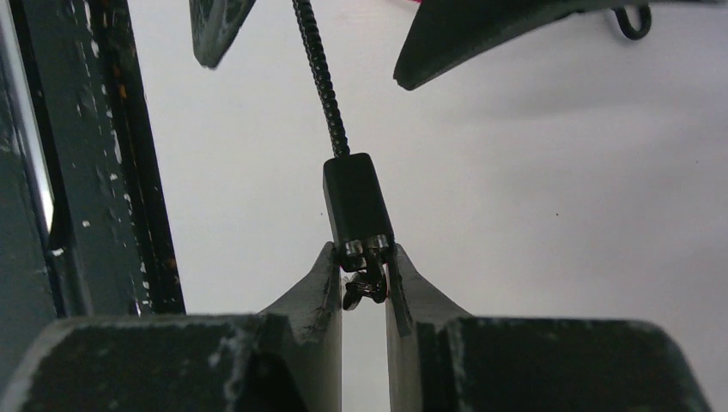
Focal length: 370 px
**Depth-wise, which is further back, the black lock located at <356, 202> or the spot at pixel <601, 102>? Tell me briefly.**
The spot at pixel <601, 102>, I'd say.

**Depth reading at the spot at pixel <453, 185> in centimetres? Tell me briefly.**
About 32.8 cm.

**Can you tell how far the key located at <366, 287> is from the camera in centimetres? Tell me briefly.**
Around 12.1 cm.

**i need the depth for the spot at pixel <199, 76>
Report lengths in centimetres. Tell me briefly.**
Somewhere near 28.6 cm.

